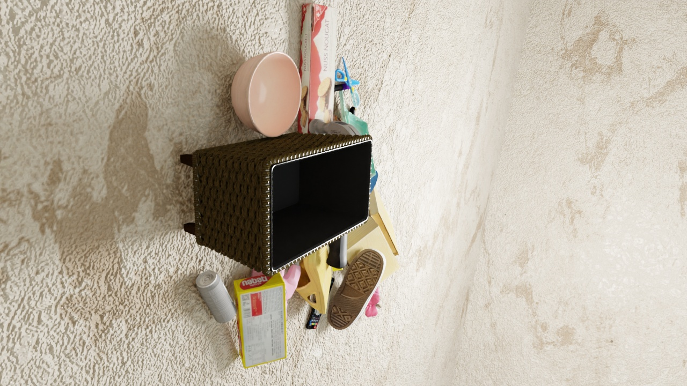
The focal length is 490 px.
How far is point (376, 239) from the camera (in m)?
1.35
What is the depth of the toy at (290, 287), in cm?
103.4
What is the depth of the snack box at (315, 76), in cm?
104.5
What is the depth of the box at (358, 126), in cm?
114.8
